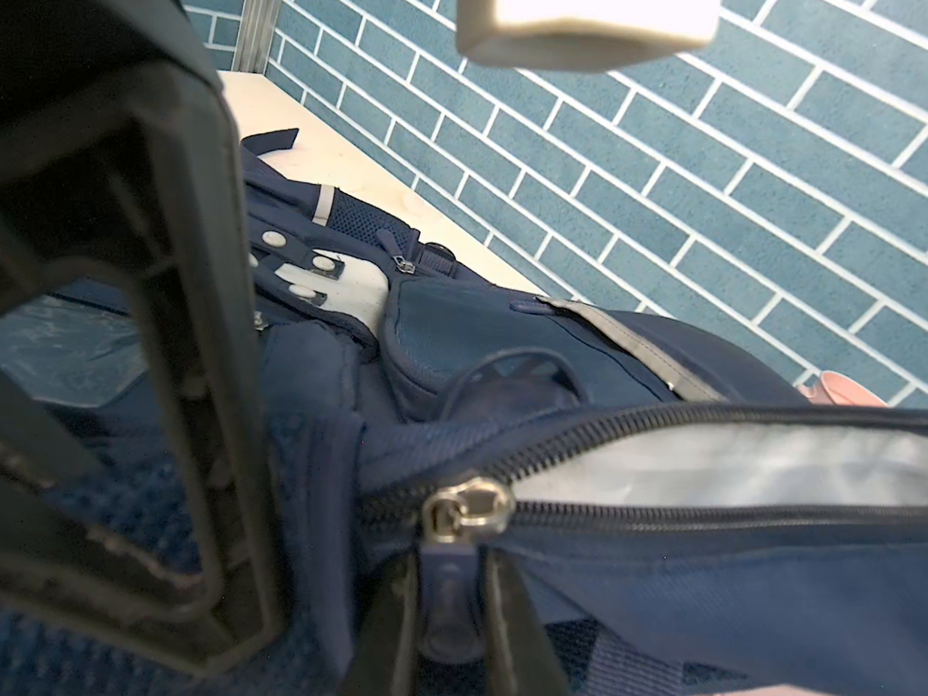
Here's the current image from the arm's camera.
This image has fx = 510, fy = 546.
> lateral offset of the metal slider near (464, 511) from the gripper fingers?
5 mm right
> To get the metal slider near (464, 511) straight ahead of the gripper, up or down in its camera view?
up
